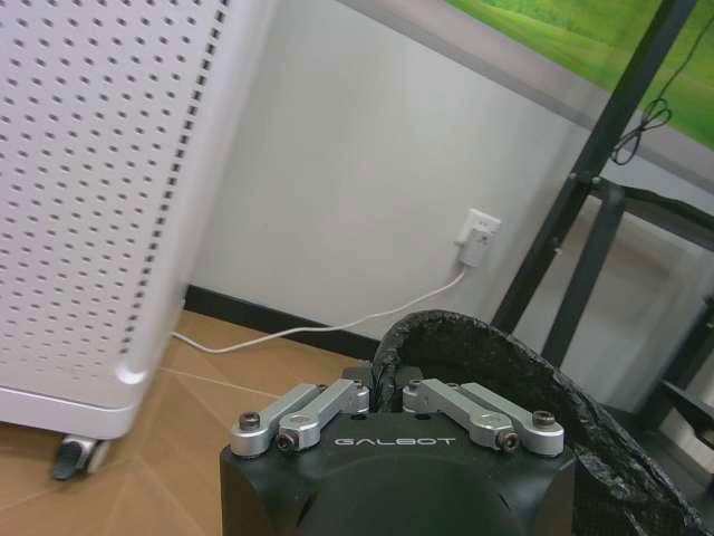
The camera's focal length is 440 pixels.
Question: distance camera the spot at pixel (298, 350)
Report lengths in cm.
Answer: The spot at pixel (298, 350) lies at roughly 100.4 centimetres from the camera.

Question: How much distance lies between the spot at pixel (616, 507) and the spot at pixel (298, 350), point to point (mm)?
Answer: Straight-line distance, the spot at pixel (616, 507) to the spot at pixel (298, 350): 792 millimetres.

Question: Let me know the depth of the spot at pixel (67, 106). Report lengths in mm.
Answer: Looking through the camera, the spot at pixel (67, 106) is about 380 millimetres away.

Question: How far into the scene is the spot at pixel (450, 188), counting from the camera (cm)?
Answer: The spot at pixel (450, 188) is at a depth of 97.1 centimetres.

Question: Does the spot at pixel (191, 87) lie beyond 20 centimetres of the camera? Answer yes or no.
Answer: yes

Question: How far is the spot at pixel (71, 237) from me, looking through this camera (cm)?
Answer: Seen from the camera, the spot at pixel (71, 237) lies at a depth of 41.8 centimetres.

